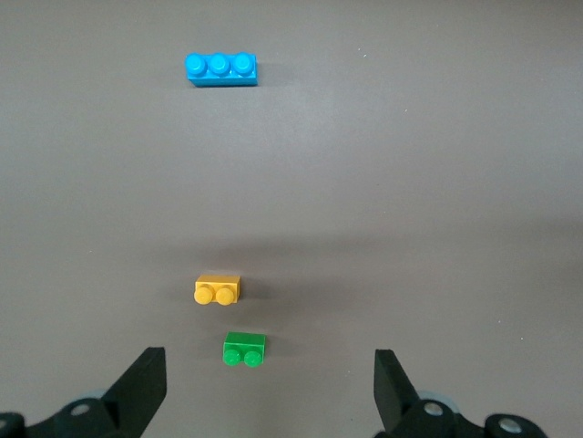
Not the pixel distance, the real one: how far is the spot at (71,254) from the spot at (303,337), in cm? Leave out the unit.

39.4

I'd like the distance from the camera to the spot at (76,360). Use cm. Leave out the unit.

57.9

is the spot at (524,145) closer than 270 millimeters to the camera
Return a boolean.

false

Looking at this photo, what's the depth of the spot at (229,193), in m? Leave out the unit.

0.546

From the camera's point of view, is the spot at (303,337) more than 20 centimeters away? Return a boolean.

true

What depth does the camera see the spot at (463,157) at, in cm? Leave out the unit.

54.9

